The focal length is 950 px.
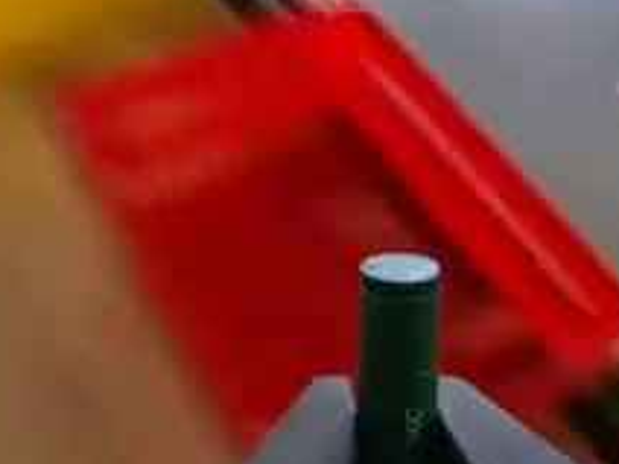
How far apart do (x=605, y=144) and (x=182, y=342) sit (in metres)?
1.406

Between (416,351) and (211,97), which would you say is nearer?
(416,351)

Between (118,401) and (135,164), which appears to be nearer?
(118,401)

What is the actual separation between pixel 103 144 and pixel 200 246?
0.167 feet

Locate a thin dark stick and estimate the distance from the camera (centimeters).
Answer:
(395,459), 9.3 centimeters

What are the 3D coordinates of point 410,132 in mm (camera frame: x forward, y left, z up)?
(323, -34, 34)

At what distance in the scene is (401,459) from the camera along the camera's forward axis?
0.306 feet

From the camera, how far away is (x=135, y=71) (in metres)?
0.294

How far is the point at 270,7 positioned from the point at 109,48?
2.66 inches

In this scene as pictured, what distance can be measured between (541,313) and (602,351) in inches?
1.35

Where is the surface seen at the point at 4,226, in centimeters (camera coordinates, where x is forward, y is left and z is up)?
(32.3, 10.4, 0.2)

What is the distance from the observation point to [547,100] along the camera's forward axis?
1.634 m

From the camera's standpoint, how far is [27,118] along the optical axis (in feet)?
1.161

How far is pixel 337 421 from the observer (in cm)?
9.1

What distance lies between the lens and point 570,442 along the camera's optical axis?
29.0cm

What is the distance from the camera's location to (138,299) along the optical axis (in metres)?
0.310

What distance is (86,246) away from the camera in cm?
32.2

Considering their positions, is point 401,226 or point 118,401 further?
point 401,226
